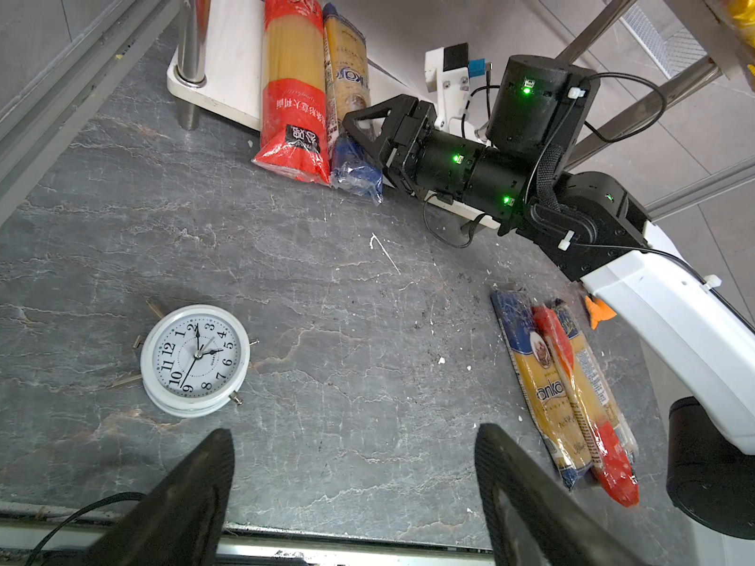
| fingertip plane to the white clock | 14.4cm |
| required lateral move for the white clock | left |
